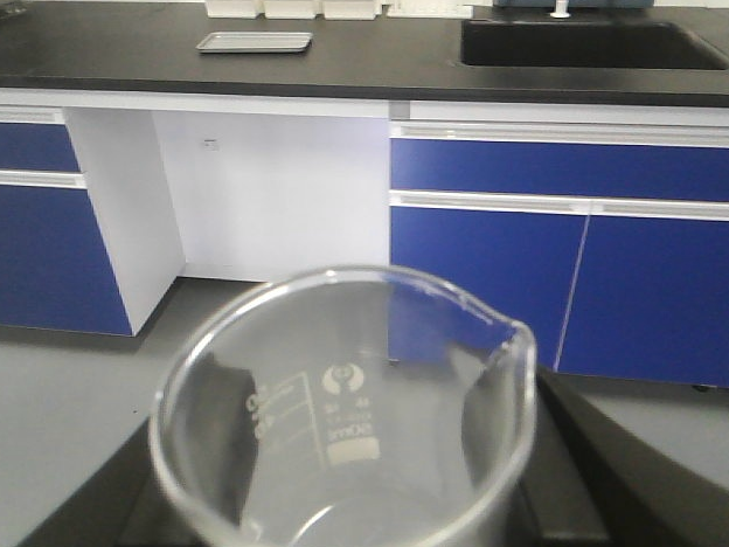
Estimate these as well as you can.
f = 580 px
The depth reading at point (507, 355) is 10.5 cm.
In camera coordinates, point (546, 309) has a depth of 126.4 cm.
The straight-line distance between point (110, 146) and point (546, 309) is 105.0 cm.
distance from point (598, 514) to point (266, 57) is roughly 121.9 cm
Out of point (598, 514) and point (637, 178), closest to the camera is point (598, 514).
